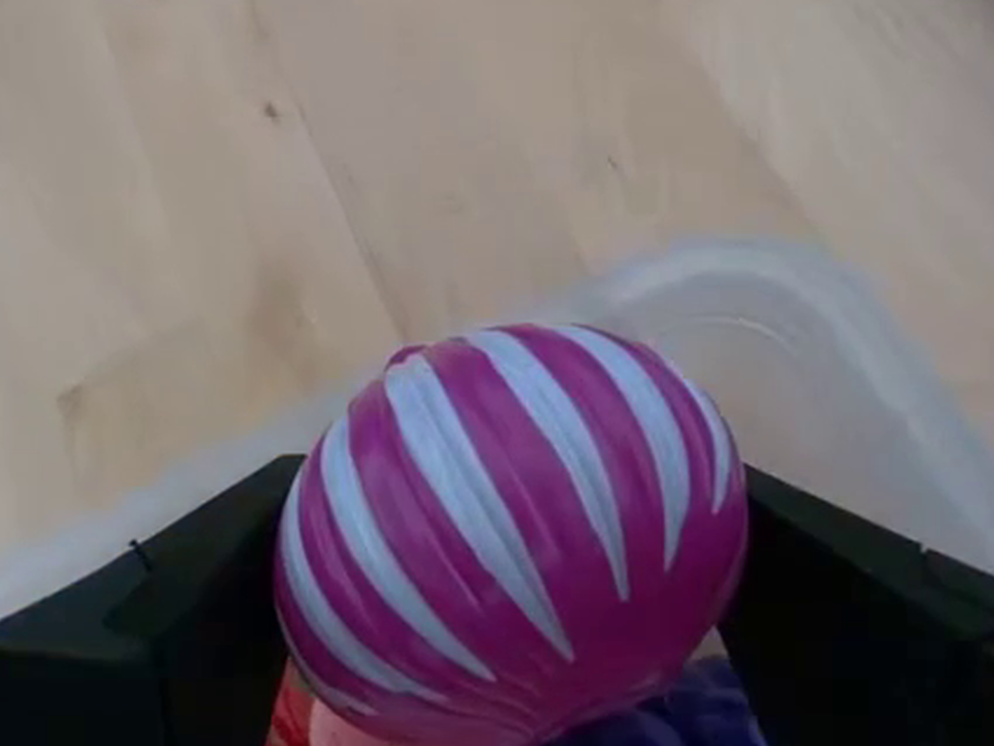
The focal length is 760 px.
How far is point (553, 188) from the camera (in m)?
0.186
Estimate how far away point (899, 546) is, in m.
0.074
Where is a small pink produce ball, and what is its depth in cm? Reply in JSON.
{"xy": [518, 515], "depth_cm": 6.5}
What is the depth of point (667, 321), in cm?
16.8
